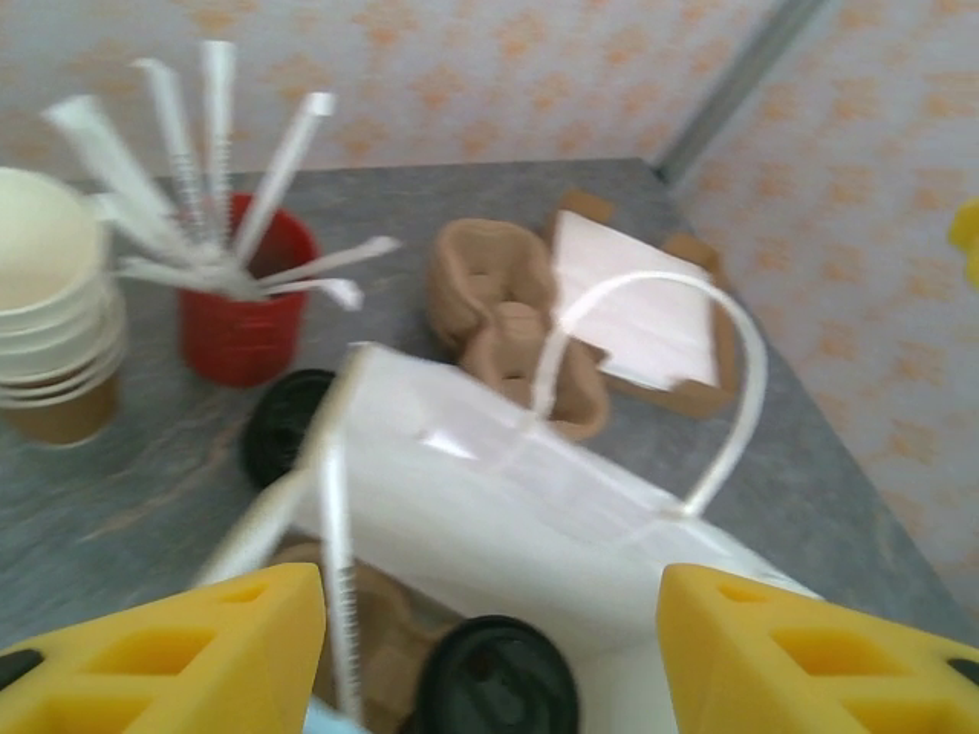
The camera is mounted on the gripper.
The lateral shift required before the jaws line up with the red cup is 176mm to the left.
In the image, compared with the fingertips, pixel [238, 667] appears lower.
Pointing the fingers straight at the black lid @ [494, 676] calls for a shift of 3mm to the right and 206mm down.
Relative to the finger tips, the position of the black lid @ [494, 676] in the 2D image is lower.
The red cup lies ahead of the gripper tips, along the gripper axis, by 308mm.
